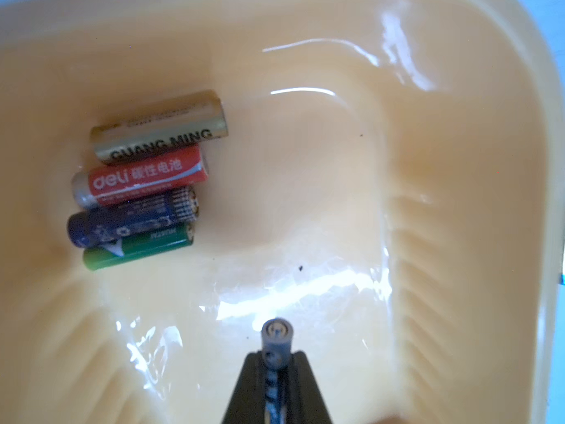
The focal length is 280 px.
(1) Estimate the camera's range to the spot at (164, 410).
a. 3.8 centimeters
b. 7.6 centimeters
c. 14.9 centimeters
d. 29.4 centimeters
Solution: c.
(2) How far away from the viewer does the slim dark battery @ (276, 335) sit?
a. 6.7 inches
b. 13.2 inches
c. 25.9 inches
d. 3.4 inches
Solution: d.
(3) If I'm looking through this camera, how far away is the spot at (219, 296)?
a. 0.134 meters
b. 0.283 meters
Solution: a.
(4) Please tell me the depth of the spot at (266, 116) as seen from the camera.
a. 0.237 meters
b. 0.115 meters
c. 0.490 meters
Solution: b.
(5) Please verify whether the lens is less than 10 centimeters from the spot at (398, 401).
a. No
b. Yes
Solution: a.
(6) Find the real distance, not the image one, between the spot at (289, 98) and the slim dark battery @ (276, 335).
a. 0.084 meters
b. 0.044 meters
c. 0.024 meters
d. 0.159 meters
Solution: a.
